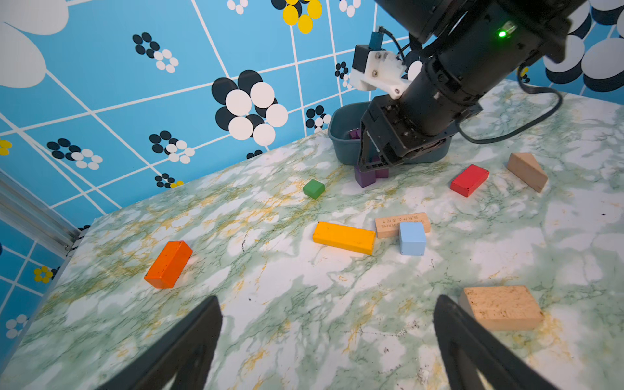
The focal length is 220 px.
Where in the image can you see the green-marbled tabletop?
(304,320)

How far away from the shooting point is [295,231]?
363 millimetres

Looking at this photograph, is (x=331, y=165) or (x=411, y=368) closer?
(x=411, y=368)

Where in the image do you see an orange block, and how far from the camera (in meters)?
[168,264], 0.324 meters

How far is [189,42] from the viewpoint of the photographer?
41.3cm

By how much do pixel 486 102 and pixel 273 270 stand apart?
61.9 centimetres

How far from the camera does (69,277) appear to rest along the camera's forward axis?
0.380 metres

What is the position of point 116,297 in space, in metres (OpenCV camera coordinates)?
(-0.314, 0.164, 0.333)

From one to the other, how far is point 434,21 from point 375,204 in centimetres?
25.6

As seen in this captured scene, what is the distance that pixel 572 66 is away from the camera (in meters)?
0.544

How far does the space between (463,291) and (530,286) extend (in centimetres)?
8.2

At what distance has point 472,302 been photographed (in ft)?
0.722

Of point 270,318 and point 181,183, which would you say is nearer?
point 270,318

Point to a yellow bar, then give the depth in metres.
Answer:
(343, 237), 0.321 metres

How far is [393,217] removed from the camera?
13.08 inches

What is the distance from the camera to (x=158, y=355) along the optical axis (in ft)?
0.208

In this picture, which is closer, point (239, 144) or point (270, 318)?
point (270, 318)

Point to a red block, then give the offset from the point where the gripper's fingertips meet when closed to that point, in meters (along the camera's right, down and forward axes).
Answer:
(469,180), offset (0.238, -0.053, 0.260)

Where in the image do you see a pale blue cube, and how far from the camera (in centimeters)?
[412,238], 28.5 centimeters

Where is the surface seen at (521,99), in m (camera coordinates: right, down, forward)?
(0.483, -0.189, 0.531)

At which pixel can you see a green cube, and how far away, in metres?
(314, 188), 0.410 metres

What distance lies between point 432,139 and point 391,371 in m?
0.222

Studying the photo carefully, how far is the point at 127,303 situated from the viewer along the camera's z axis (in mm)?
323
